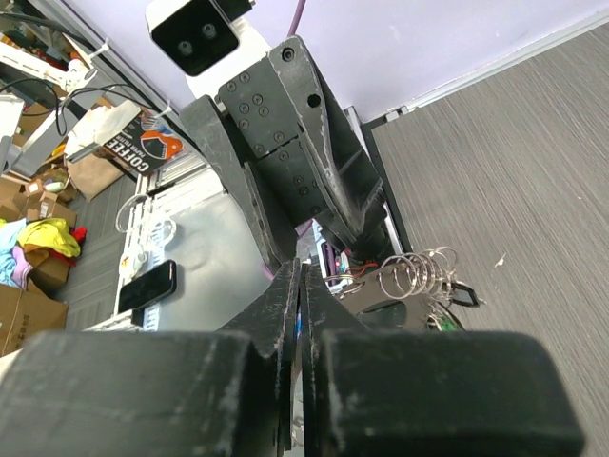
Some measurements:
The estimated depth of pixel 484,208 from the camera is 20 in.
The real-world distance between pixel 347,94 and pixel 474,48 is approximately 9 in.
The range from the camera to pixel 347,94 is 28 in.
From the lens, pixel 123,239 is about 88 in away.
Looking through the camera, pixel 439,247 is about 20 in away.
